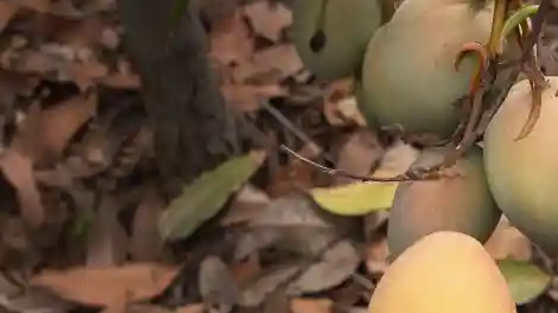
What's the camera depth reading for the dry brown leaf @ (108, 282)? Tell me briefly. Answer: Looks like 1.68m.
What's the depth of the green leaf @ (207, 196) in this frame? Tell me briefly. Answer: Around 1.71m.
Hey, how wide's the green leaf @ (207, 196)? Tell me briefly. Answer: Probably around 0.04m.
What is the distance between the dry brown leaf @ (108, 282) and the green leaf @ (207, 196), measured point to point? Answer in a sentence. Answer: It's about 0.13m.
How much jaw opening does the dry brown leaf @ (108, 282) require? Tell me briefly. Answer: Approximately 0.04m.
